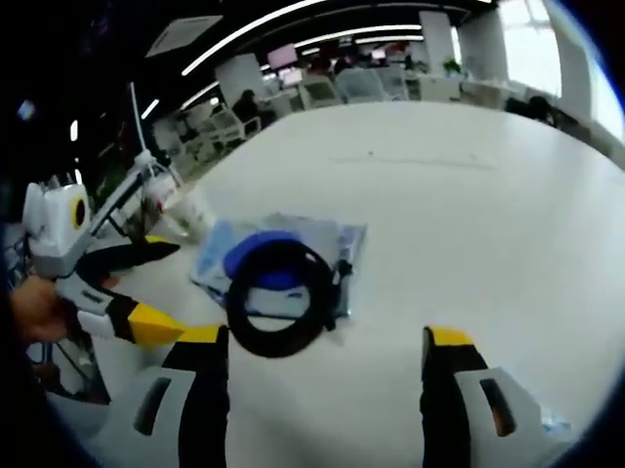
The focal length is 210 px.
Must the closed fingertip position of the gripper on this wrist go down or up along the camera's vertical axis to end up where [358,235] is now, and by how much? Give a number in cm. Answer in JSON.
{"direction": "up", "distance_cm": 5.8}

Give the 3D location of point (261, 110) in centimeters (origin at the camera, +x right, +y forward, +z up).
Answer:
(-93.6, 263.9, 194.9)

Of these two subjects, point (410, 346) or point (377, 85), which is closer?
point (410, 346)

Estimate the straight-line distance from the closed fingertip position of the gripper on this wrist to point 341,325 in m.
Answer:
0.04

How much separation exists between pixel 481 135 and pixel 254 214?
54.3cm

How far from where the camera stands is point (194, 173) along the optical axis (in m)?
3.25

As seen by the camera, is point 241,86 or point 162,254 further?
point 241,86

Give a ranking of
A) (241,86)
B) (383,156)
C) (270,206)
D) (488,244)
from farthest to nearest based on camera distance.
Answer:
1. (241,86)
2. (383,156)
3. (270,206)
4. (488,244)

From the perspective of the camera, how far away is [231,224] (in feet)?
0.92

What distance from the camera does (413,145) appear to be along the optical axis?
0.35m

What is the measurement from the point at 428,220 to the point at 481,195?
0.346 ft

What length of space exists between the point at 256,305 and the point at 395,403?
149 millimetres

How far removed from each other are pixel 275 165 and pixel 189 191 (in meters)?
0.22

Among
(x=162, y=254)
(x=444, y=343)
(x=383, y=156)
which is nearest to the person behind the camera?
(x=444, y=343)

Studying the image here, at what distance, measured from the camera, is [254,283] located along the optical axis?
0.20m

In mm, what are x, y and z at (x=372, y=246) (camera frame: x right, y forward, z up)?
(52, 210, -9)

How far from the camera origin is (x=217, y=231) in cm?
26.9

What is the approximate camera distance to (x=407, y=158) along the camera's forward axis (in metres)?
0.32

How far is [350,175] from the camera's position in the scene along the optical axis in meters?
0.32

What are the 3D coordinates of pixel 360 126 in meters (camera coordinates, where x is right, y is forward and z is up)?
(0.105, 0.500, 0.304)

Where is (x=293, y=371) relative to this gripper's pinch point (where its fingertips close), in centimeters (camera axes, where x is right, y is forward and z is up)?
(-3.4, 1.1, -5.2)

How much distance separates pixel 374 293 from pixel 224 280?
0.545 ft

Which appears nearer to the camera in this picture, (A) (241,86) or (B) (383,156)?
(B) (383,156)

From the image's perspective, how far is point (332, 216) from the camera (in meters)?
0.26

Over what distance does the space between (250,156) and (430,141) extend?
47.2 centimetres

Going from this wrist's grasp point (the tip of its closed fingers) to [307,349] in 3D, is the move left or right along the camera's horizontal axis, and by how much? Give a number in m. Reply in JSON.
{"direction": "left", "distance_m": 0.024}

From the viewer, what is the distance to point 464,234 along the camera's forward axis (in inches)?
7.35
